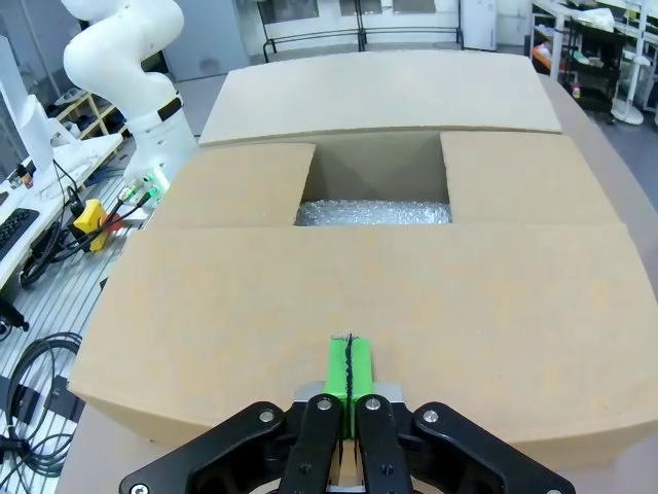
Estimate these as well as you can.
The surface at <496, 152> has a depth from the camera of 267 mm.
The estimated depth of the surface at <299, 173> from the camera is 286 mm.
The camera is separated from the surface at <98, 400> by 167 mm.
The camera sees the surface at <284, 98> at a depth of 345 mm.
From the lens, the surface at <498, 350> is about 150 mm away.
distance from the surface at <496, 152> to the surface at <119, 40> is roughly 543 mm
The range from the camera to the surface at <119, 40> is 439 mm.
